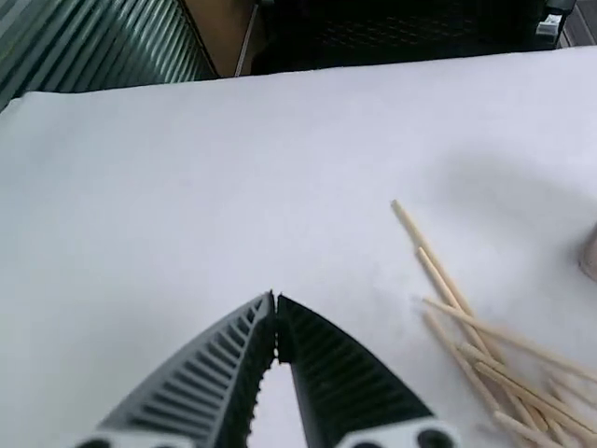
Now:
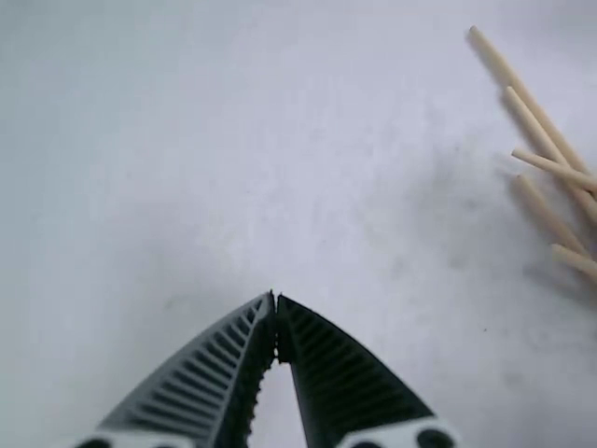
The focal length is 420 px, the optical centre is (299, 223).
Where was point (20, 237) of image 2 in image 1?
[65, 368]
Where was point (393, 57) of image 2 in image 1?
[342, 220]
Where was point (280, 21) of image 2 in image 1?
[259, 187]
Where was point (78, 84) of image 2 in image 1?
[102, 234]
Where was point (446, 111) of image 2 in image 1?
[380, 264]
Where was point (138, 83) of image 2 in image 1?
[152, 235]
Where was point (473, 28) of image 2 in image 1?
[395, 201]
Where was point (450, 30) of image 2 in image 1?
[379, 201]
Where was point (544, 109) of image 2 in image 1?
[443, 264]
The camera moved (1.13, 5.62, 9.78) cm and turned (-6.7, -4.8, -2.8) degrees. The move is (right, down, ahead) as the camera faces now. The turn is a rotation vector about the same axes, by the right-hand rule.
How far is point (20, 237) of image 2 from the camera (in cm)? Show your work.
Match in image 1: (65, 368)
Lens distortion: small
With the camera's turn undone = (65, 368) rotated by (6.7, 4.8, 2.8) degrees = (110, 300)
Parallax in x = 110 − 20 = 90 px
Pixels from centre = 110 − 299 = -189 px
Depth = (focal length × move right − pixels from centre × move ahead) / parallax = (420 × 1.13 − (-189) × 9.78) / 90 = (474.6 − (-1848.42)) / 90 = 2323.02 / 90 = 25.8 cm
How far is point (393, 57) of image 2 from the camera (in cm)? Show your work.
Match in image 1: (342, 220)
Lens distortion: small
With the camera's turn undone = (342, 220) rotated by (6.7, 4.8, 2.8) degrees = (380, 173)
Parallax in y = 173 − 57 = 116 px
Pixels from centre = 173 − 223 = -50 px
Depth = (focal length × move down − pixels from centre × move ahead) / parallax = (420 × 5.62 − (-50) × 9.78) / 116 = (2360.4 − (-489)) / 116 = 2849.4 / 116 = 24.6 cm
